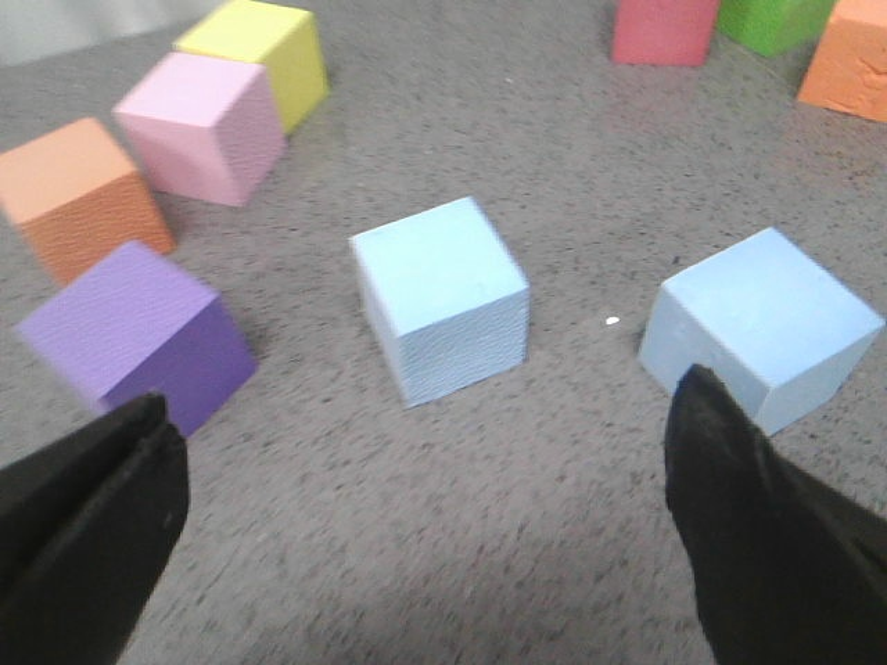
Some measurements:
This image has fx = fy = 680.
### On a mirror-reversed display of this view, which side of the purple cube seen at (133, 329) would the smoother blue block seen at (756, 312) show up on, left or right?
Left.

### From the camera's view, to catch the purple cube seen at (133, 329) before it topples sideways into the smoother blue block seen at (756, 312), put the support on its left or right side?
Right.

